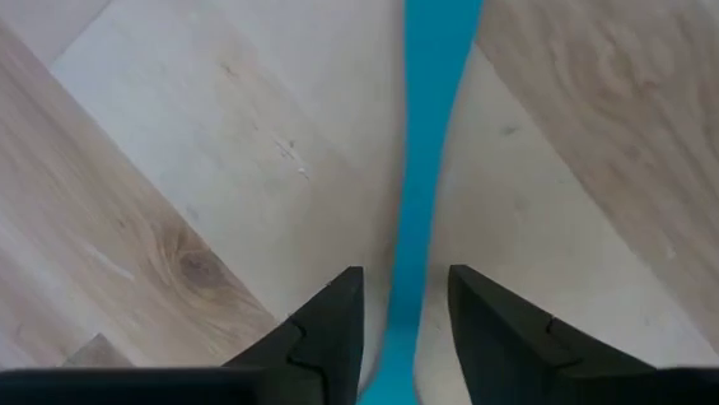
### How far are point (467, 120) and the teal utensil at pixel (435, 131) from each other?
0.9 cm.

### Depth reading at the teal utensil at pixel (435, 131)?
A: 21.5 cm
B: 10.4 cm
B

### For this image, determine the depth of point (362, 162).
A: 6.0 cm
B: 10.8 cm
B

